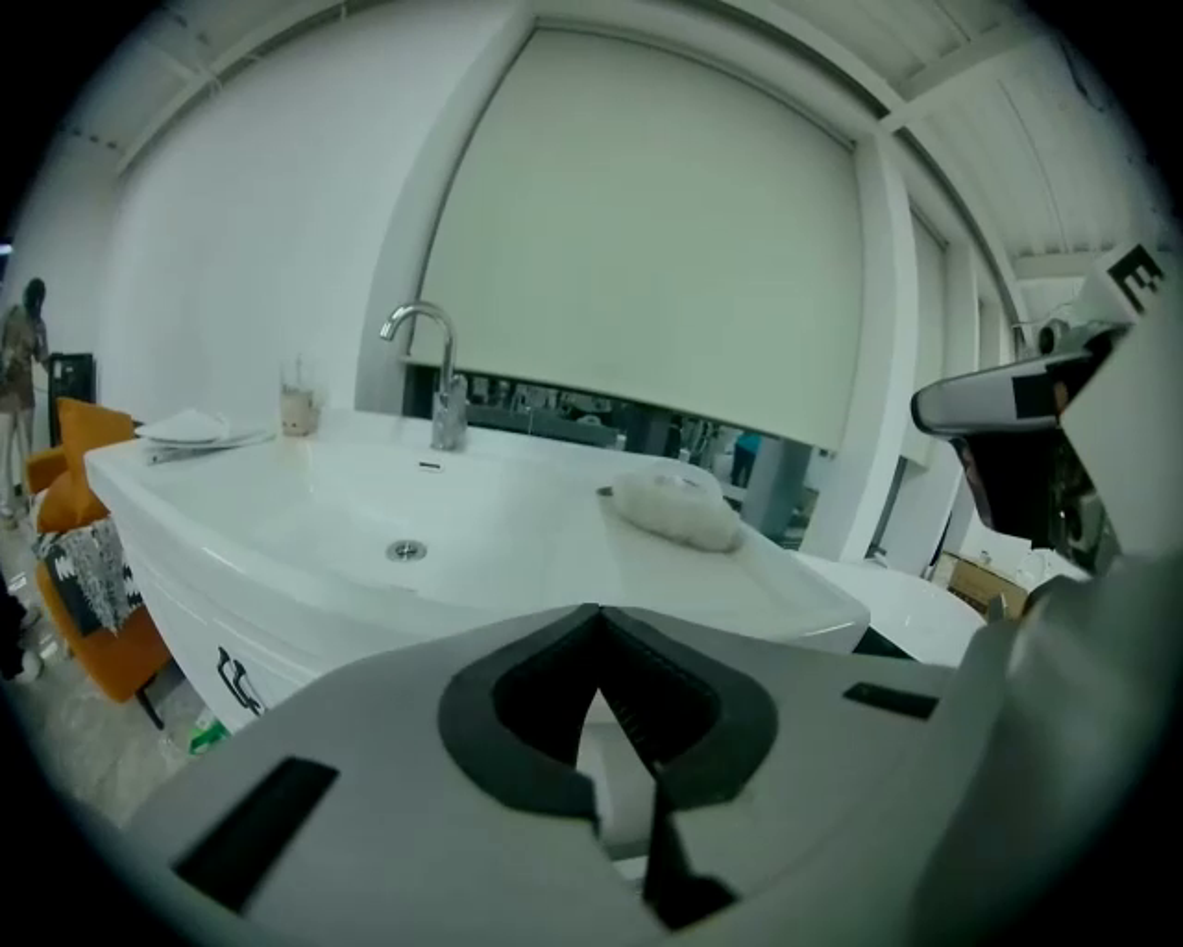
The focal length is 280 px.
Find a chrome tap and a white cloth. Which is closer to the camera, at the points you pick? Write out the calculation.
Chrome tap: at (448, 418), depth ≈ 44.6 cm
White cloth: at (677, 509), depth ≈ 33.0 cm
Depths: 33.0 < 44.6
Answer: white cloth
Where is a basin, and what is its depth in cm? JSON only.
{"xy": [409, 505], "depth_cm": 44.2}
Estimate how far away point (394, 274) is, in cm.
51.0
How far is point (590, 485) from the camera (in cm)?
48.9
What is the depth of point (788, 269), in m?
0.709
